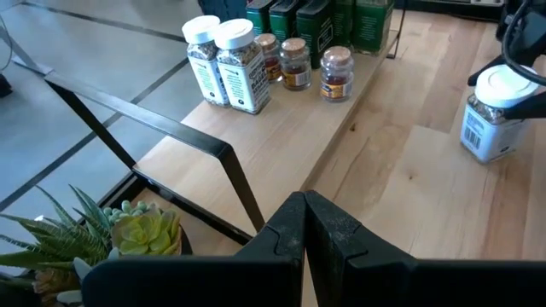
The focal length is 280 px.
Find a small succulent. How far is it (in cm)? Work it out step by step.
Location: (147, 234)
Edges: (112, 231), (181, 231)
Apparent size = 181 - 112 = 69 px
Actual size ~ 6.1 cm
Depth = focal length * actual size / apparent size = 280 * 6.1 / 69 = 24.8 cm
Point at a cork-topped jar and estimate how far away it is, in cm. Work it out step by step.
Location: (294, 50)
Edges: (293, 38), (298, 89)
Apparent size = sqrt((298 - 293)**2 + (89 - 38)**2) = 51 px
Actual size ~ 6.5 cm
Depth = focal length * actual size / apparent size = 280 * 6.5 / 51 = 35.7 cm
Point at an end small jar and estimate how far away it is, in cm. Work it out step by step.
Location: (336, 60)
Edges: (337, 46), (337, 101)
Apparent size = 101 - 46 = 55 px
Actual size ~ 6.6 cm
Depth = focal length * actual size / apparent size = 280 * 6.6 / 55 = 33.6 cm
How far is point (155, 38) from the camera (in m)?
2.607
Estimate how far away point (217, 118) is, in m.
0.369
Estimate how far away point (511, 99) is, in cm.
24.4
